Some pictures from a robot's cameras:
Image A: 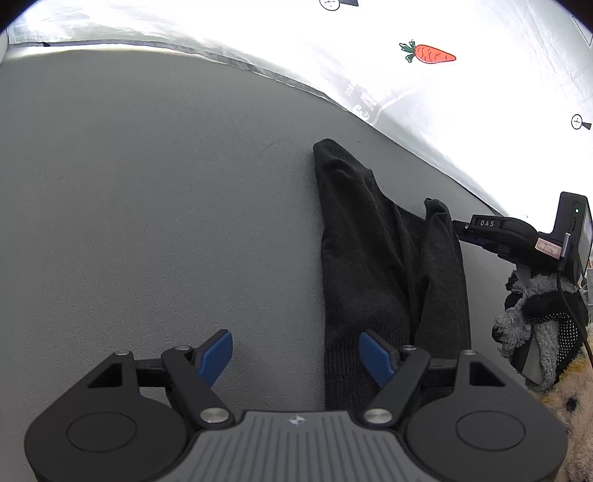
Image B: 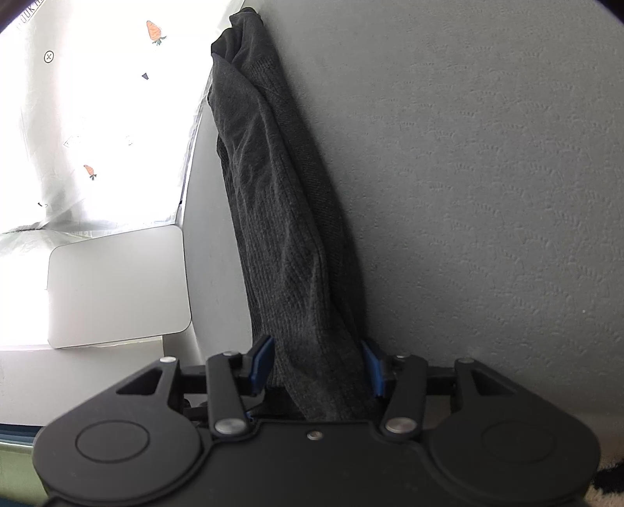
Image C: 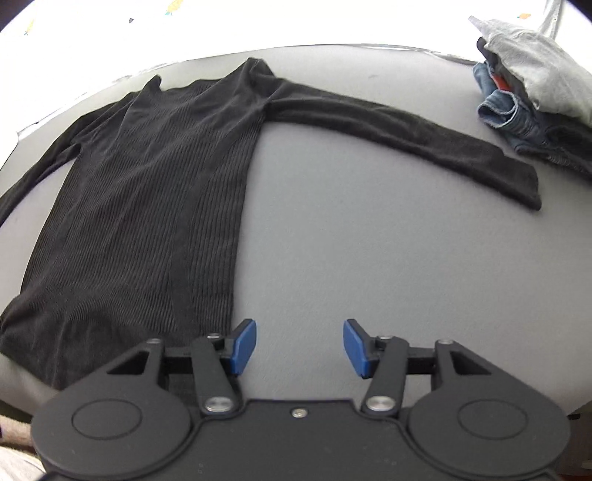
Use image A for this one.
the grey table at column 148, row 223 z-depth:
17.3 cm
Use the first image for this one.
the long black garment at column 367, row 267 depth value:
22.3 cm
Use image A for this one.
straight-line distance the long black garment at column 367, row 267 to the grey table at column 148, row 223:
17.3 cm
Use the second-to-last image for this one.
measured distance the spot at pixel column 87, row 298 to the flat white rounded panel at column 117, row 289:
12.6 cm
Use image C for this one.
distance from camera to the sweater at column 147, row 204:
26.0 cm
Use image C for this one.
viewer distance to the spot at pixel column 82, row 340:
18.9 cm
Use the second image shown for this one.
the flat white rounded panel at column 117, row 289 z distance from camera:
79.6 cm
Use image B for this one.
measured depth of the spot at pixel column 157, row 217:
87.6 cm
